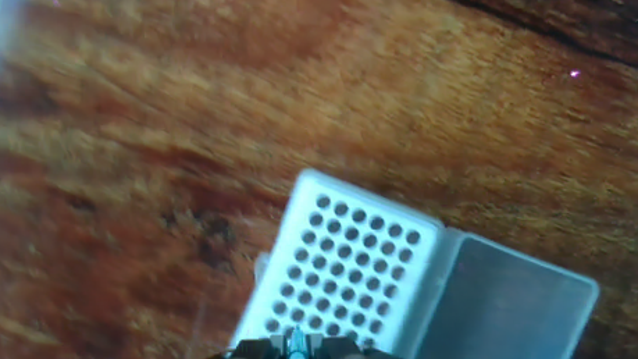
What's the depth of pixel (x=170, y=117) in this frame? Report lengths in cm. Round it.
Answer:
40 centimetres
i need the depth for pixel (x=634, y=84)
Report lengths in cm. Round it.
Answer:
39 centimetres
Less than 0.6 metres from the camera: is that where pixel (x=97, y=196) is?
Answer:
yes
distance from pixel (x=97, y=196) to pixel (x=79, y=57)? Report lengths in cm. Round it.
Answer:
9 centimetres
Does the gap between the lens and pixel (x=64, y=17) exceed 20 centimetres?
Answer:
yes
